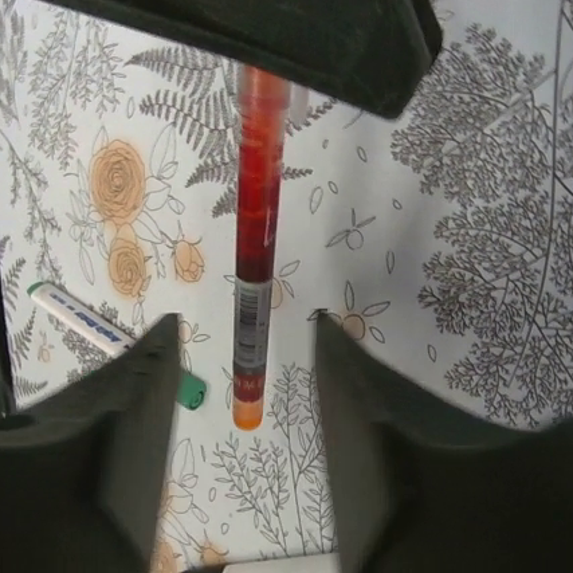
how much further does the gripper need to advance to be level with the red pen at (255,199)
8 mm
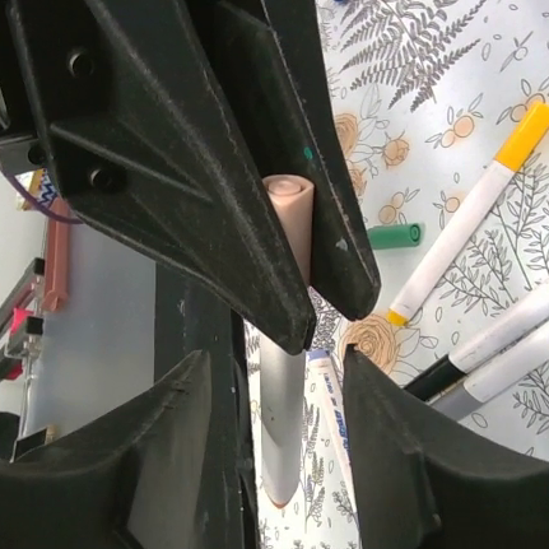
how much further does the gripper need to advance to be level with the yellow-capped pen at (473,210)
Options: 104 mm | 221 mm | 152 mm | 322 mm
104 mm
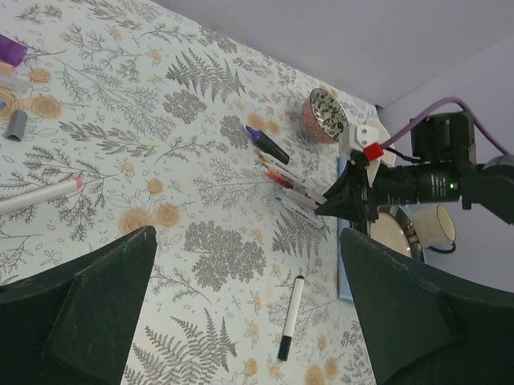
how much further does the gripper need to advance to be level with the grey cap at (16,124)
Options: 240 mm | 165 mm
165 mm
